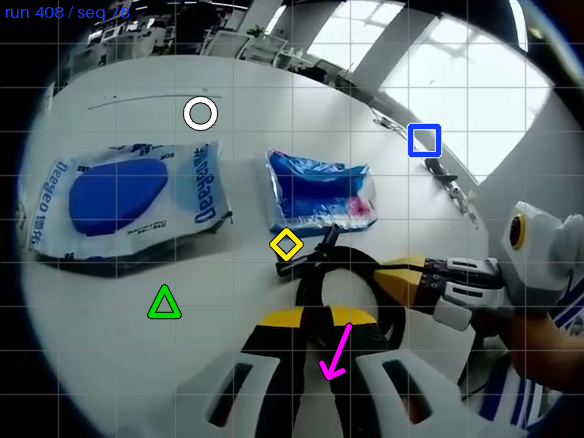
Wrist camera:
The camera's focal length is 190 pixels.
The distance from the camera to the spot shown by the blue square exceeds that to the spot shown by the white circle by 148.1 cm.
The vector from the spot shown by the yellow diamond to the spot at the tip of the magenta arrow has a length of 11.1 cm.
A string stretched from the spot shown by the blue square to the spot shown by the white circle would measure 219.0 cm.
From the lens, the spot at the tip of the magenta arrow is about 10.4 cm away.
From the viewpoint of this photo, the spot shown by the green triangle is 8.8 cm away.
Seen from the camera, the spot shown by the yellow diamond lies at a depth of 15.8 cm.
